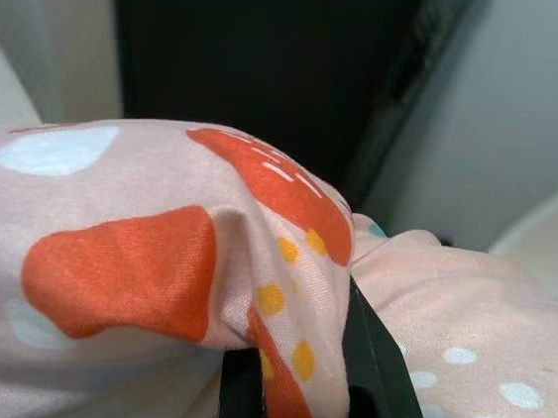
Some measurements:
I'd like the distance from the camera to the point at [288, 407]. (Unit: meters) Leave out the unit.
0.060

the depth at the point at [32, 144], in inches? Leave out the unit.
3.0

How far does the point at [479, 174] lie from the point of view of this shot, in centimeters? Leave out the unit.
87.4

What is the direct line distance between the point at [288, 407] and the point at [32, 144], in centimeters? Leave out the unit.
6.6

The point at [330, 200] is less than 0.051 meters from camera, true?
No

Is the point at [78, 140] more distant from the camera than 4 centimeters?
Yes

